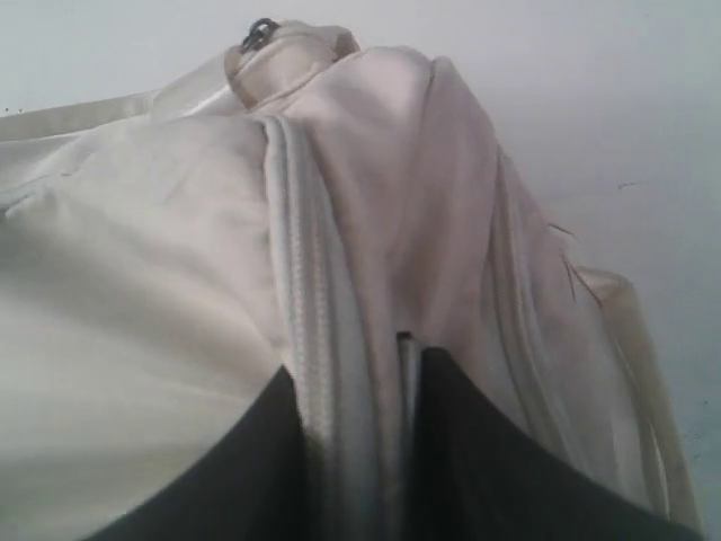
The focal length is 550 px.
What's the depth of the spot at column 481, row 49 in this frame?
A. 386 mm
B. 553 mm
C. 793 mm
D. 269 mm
A. 386 mm
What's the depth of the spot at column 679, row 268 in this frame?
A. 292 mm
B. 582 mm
A. 292 mm
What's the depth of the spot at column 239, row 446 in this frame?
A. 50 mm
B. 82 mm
B. 82 mm
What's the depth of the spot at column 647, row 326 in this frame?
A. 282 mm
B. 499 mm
A. 282 mm
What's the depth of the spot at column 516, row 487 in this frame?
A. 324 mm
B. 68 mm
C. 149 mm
B. 68 mm
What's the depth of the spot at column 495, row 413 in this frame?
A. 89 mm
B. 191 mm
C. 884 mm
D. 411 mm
A. 89 mm
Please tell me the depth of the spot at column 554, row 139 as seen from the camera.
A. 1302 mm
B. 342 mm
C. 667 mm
B. 342 mm
